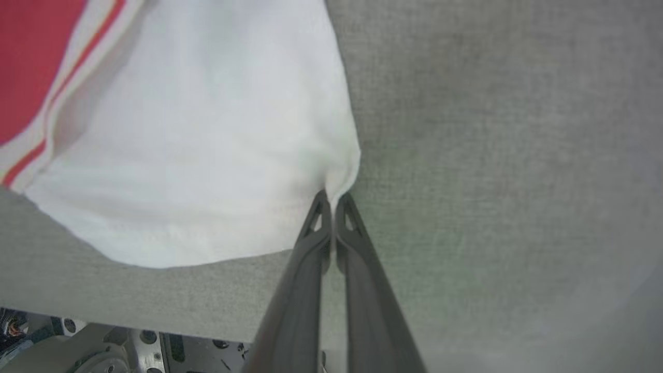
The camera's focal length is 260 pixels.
What depth would a depth sensor at the camera report for the surface at x=581, y=27?
9.3 cm

Where along the depth axis is the surface at x=554, y=15, counting from the camera?
9.0 cm

In the actual world, the surface at x=581, y=27 is how far from the surface at x=554, y=15?
1.5 cm

